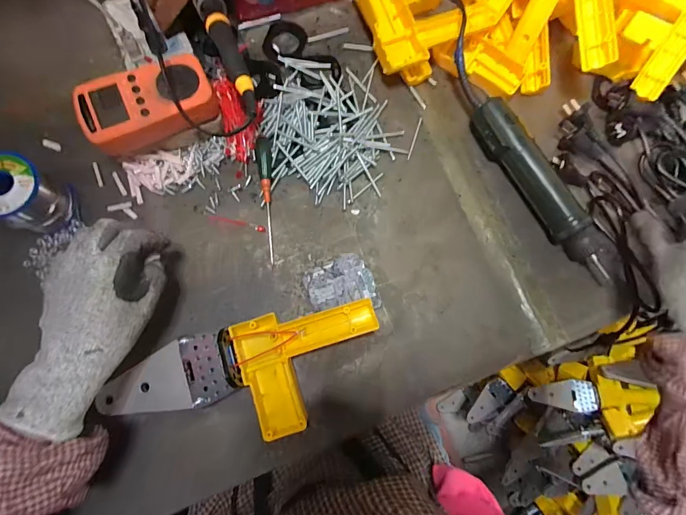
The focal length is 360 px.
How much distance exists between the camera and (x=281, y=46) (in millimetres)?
450

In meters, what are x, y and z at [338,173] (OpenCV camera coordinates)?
(-0.005, -0.098, 0.417)

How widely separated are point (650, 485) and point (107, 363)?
1.610 ft

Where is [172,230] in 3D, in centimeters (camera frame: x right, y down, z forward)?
(-19.1, -3.1, 40.2)

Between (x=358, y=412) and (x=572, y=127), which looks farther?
(x=572, y=127)

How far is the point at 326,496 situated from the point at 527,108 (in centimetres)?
52.5

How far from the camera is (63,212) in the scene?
383 mm

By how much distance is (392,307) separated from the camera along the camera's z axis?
0.40 m

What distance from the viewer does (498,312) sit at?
408 millimetres

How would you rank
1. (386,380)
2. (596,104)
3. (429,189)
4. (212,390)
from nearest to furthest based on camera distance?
(212,390)
(386,380)
(429,189)
(596,104)

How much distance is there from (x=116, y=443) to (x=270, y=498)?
0.728ft

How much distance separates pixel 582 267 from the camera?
1.421 ft

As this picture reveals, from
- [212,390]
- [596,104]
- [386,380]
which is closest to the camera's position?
[212,390]

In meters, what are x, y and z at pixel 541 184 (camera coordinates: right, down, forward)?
(0.226, -0.083, 0.411)

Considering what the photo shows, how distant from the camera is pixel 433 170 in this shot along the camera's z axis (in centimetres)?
43.7

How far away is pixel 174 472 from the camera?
0.35 metres

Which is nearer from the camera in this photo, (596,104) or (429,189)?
(429,189)

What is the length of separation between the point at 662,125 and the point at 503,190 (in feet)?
0.75

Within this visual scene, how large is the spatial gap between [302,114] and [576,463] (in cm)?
100.2

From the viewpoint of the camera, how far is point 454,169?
0.44m

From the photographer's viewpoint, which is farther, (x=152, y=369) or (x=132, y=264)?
(x=152, y=369)

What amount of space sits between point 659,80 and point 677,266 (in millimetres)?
260

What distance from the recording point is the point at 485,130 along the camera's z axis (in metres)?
0.43
